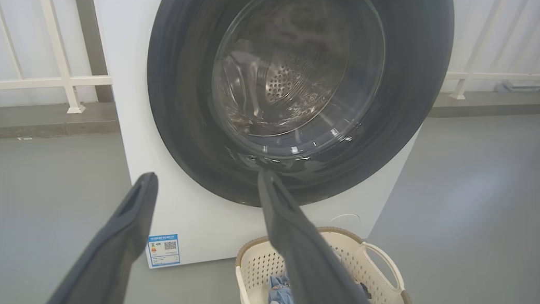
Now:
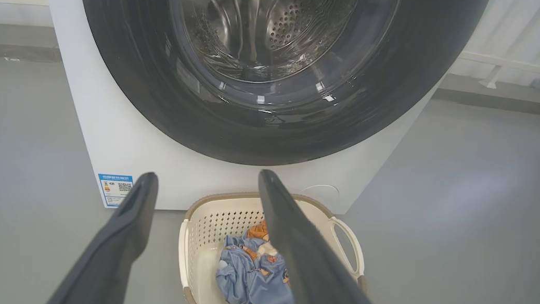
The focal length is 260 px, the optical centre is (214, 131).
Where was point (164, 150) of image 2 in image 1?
[205, 205]
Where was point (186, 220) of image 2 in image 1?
[238, 267]
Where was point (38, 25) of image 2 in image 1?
[45, 104]
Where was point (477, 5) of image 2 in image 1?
[441, 56]
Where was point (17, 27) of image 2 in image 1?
[26, 107]
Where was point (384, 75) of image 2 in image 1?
[382, 115]
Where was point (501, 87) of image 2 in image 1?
[469, 97]
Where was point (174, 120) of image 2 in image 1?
[218, 178]
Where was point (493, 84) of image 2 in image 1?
[462, 95]
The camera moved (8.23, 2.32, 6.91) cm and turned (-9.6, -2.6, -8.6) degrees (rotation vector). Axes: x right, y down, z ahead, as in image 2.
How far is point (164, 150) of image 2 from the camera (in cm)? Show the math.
In image 1: (205, 205)
Lens distortion: small
Without the rotation = (205, 205) rotated by (9.6, 2.6, 8.6) degrees = (209, 159)
Disparity in x = 209 - 164 = 45 px
Pixels from centre = 209 - 214 = -5 px
Depth = (focal length * move right - pixels from centre * move ahead) / disparity = (260 * 8.23 - (-5) * 6.91) / 45 = (2139.8 - (-34.55)) / 45 = 2174.35 / 45 = 48.3 cm
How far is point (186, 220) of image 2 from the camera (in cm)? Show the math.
In image 1: (238, 267)
Lens distortion: small
Without the rotation = (238, 267) rotated by (9.6, 2.6, 8.6) degrees = (232, 219)
Disparity in x = 232 - 186 = 46 px
Pixels from centre = 232 - 214 = 18 px
Depth = (focal length * move right - pixels from centre * move ahead) / disparity = (260 * 8.23 - 18 * 6.91) / 46 = (2139.8 - 124.38) / 46 = 2015.42 / 46 = 43.8 cm
